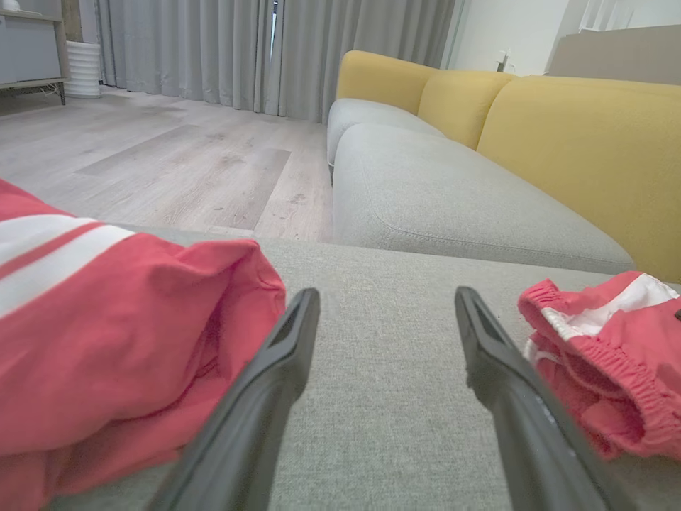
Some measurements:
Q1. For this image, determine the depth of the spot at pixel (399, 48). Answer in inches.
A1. About 123.0 inches.

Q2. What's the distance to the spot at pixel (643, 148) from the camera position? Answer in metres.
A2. About 0.678 metres.

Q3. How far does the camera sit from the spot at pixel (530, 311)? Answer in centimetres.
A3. About 19.1 centimetres.

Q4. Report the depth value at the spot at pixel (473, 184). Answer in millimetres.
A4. About 727 millimetres.

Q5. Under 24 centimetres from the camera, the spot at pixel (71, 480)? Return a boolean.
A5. True

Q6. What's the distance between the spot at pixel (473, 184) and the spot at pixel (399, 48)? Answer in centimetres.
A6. About 295.0 centimetres.

